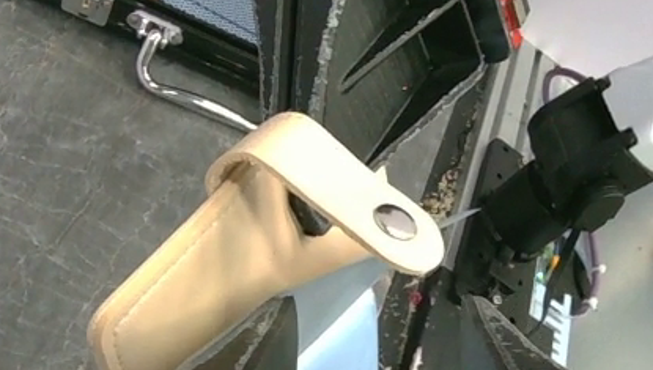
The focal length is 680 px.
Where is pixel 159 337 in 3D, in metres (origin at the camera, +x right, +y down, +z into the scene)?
(-0.030, 0.028, 0.127)

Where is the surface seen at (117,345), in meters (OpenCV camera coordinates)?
(-0.036, 0.028, 0.119)

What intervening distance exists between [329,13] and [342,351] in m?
0.09

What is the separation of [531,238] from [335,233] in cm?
38.8

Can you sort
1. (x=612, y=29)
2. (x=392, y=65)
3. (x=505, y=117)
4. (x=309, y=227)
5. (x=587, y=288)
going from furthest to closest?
(x=612, y=29) → (x=505, y=117) → (x=587, y=288) → (x=392, y=65) → (x=309, y=227)

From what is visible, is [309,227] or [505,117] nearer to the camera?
[309,227]

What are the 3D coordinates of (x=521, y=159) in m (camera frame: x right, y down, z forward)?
(0.184, -0.023, 0.631)

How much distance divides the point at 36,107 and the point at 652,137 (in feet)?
1.26

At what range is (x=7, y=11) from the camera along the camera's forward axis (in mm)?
453

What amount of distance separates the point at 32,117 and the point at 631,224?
0.56 metres

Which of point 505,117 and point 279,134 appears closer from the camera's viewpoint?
point 279,134

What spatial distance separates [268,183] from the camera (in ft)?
0.51

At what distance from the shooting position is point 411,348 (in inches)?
18.00

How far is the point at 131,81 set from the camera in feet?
1.54

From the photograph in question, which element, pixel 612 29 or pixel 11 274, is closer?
pixel 11 274

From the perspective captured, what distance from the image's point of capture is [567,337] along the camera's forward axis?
1.760 feet

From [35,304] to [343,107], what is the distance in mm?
250

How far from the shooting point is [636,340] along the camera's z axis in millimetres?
579

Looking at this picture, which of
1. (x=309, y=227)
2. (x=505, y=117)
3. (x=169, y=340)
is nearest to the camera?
(x=169, y=340)

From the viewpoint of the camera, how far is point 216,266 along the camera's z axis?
0.14m

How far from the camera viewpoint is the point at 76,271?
0.38 meters

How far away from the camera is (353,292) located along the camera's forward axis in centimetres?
18.8

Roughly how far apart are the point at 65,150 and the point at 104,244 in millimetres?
65
